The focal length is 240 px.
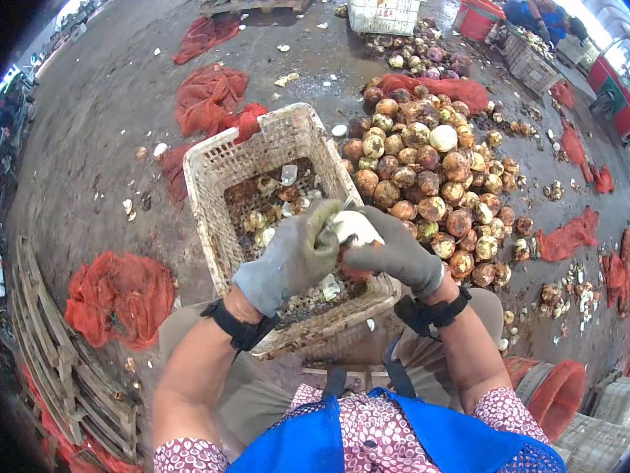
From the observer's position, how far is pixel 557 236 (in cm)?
69.3

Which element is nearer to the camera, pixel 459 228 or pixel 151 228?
pixel 459 228

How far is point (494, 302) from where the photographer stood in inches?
12.42

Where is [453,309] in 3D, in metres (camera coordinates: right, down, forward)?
(0.181, 0.097, 0.270)

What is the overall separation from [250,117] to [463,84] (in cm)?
92.8

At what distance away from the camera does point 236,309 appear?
0.251m

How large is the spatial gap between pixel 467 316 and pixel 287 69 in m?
1.144

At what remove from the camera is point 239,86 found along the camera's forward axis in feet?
2.868

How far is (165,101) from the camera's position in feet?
2.909

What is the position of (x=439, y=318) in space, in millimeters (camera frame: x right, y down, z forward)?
(166, 113, 283)

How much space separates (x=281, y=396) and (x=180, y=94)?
1244 millimetres

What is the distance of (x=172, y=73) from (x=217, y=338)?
4.674 feet

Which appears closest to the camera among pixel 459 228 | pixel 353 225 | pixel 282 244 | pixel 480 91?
pixel 282 244

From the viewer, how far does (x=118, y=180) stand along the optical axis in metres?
0.835

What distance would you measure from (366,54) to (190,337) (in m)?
1.236

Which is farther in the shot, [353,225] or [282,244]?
[353,225]

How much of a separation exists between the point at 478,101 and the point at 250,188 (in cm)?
104.2

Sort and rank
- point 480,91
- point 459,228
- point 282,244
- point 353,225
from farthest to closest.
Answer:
point 480,91, point 459,228, point 353,225, point 282,244

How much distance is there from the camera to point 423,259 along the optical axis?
10.87 inches

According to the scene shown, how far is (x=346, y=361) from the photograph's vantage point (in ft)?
2.260

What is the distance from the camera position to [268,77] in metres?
0.903

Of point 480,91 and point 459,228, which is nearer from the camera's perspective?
point 459,228

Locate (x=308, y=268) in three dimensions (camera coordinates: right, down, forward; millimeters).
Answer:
(-7, 33, 254)
